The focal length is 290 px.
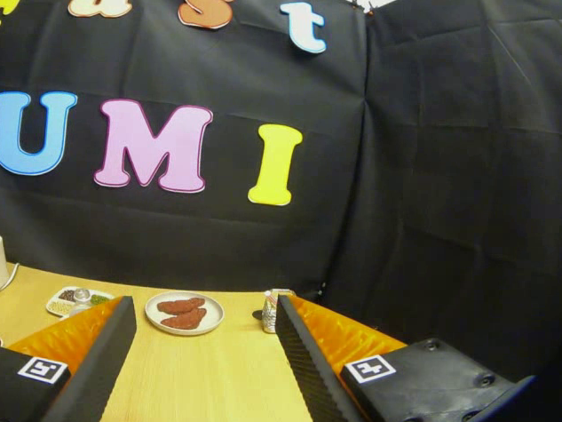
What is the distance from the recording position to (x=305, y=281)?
110.7 centimetres

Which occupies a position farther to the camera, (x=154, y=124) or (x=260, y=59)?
(x=260, y=59)

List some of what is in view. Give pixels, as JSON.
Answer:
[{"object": "small bottle", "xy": [272, 309]}, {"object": "light wooden table", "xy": [186, 400]}]

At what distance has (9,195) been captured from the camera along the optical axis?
626 millimetres

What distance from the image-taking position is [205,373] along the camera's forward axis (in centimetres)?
48.3

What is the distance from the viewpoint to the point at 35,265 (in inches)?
27.84

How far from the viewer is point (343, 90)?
99.7cm

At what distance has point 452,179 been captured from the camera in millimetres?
742

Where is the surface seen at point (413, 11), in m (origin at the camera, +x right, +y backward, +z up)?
(0.583, -0.773, 0.816)

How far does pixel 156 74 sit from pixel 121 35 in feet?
0.69

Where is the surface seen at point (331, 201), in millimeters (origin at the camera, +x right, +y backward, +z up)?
(188, -1065, 38)

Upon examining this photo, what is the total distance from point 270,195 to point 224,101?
1.245ft

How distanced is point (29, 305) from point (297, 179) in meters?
0.93

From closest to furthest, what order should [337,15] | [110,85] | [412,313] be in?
[110,85] → [412,313] → [337,15]

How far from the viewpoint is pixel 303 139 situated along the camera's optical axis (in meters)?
0.97

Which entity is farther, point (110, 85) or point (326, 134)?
point (326, 134)

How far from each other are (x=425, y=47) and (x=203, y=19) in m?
0.79

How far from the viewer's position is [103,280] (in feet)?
2.67
